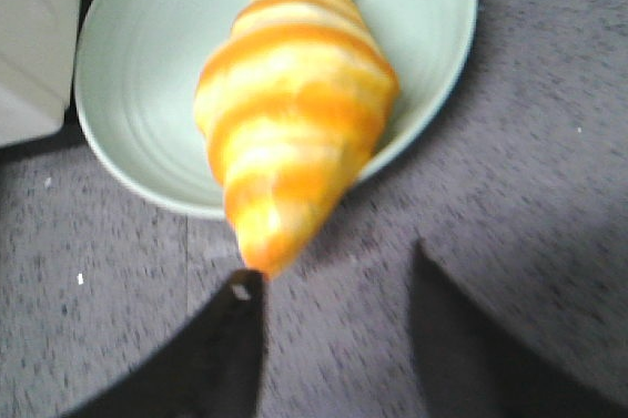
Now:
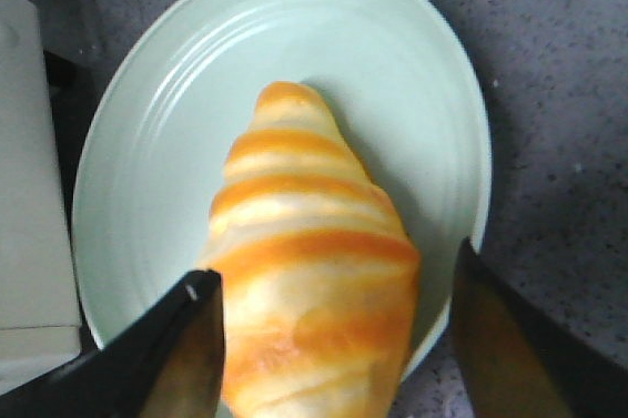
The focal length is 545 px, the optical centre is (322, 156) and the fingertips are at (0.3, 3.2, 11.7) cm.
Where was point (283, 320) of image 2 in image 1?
[292, 82]
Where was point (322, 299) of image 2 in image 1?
[326, 76]
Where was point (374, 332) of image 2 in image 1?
[355, 118]
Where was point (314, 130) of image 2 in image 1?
out of view
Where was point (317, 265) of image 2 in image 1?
[332, 48]
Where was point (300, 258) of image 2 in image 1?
[320, 40]
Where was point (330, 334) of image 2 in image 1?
[324, 102]
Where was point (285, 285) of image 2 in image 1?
[302, 55]
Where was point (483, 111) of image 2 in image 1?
[472, 15]
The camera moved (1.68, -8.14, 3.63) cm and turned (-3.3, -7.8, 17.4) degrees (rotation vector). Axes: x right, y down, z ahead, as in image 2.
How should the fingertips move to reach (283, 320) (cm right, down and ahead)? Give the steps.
Match in image 1: (292, 82)
Lens distortion: small
Without the rotation = (292, 82) rotated by (3.3, 7.8, -17.4) degrees = (340, 52)
Disparity in y = 52 - 320 = -268 px
Pixels from centre = 52 - 156 = -104 px
Depth = (focal length * move down - pixels from centre * move ahead) / disparity = (545 * (-8.14) - (-104) * 3.63) / (-268) = (-4436.3 - (-377.52)) / (-268) = -4058.78 / (-268) = 15.1 cm
Right of the camera = (x - centre x) * depth / focal length = (283 - 322) * 15.1 / 545 = -1.1 cm
Down from the camera = (y - centre y) * depth / focal length = (320 - 156) * 15.1 / 545 = 4.5 cm
Offset = (right, down, depth) - fingertips = (-1.1, 4.5, 15.1) - (0.3, 3.2, 11.7) = (-1.4, 1.3, 3.4) cm
Would the fingertips close on that exact spot? no
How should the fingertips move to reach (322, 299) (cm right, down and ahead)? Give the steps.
Match in image 1: (326, 76)
Lens distortion: small
Without the rotation = (326, 76) rotated by (3.3, 7.8, -17.4) degrees = (371, 35)
Disparity in y = 35 - 299 = -264 px
Pixels from centre = 35 - 156 = -121 px
Depth = (focal length * move down - pixels from centre * move ahead) / disparity = (545 * (-8.14) - (-121) * 3.63) / (-264) = (-4436.3 - (-439.23)) / (-264) = -3997.07 / (-264) = 15.1 cm
Right of the camera = (x - centre x) * depth / focal length = (322 - 322) * 15.1 / 545 = 0.0 cm
Down from the camera = (y - centre y) * depth / focal length = (299 - 156) * 15.1 / 545 = 4.0 cm
Offset = (right, down, depth) - fingertips = (0.0, 4.0, 15.1) - (0.3, 3.2, 11.7) = (-0.3, 0.8, 3.4) cm
Would the fingertips close on that exact spot? no
